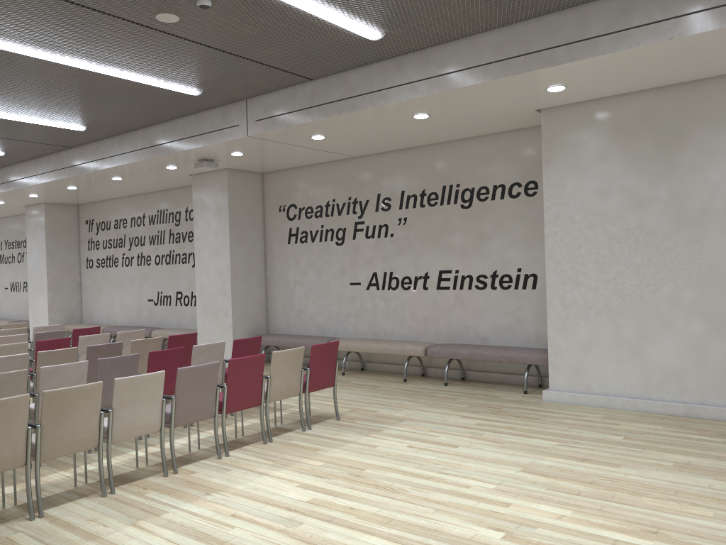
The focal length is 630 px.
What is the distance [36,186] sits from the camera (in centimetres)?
1253

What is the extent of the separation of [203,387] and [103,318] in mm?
10942

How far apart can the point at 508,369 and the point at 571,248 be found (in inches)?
87.4

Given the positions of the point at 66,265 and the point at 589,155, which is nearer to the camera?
the point at 589,155

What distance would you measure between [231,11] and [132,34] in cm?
115

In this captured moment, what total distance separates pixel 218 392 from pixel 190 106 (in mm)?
4722

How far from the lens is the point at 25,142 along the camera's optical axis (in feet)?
35.3

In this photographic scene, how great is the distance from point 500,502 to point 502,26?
442cm

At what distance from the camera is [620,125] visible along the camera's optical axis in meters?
7.00

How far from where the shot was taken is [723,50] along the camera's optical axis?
5571 mm

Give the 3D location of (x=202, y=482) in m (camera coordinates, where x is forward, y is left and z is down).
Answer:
(5.03, 1.28, 1.68)

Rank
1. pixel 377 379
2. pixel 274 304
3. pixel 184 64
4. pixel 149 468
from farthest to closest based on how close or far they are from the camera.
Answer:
pixel 274 304 → pixel 377 379 → pixel 184 64 → pixel 149 468

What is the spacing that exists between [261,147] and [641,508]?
6.96 m

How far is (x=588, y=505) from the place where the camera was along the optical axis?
430cm

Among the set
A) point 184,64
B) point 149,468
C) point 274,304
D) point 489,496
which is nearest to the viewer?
point 489,496

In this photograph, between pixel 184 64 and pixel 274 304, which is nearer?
pixel 184 64

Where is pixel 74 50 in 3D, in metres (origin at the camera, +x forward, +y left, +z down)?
(6.44, 2.95, -2.28)

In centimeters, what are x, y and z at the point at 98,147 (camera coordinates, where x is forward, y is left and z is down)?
(1077, 452, -214)

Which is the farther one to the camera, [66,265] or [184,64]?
[66,265]

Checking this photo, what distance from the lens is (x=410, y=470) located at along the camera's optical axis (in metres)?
5.16

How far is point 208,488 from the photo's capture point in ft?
16.0

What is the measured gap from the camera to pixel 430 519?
13.6 feet

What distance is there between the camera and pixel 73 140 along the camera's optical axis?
35.0 ft
